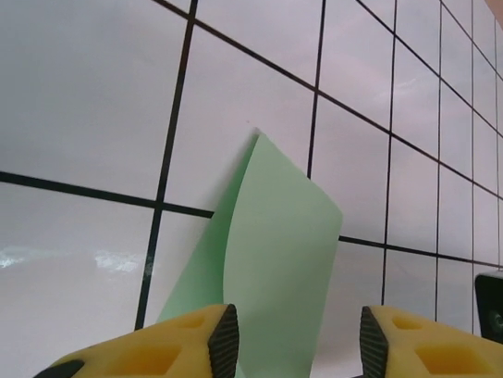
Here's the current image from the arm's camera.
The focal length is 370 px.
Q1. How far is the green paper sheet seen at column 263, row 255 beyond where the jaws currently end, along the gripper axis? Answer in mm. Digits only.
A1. 106

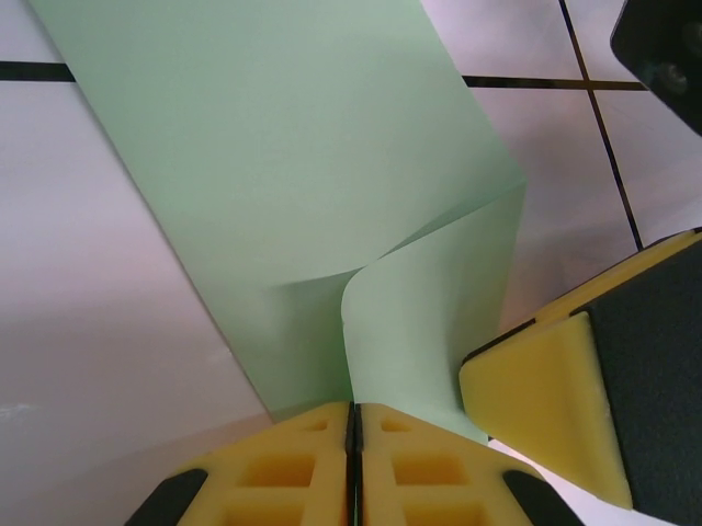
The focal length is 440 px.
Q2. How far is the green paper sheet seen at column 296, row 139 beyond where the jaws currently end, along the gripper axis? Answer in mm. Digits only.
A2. 38

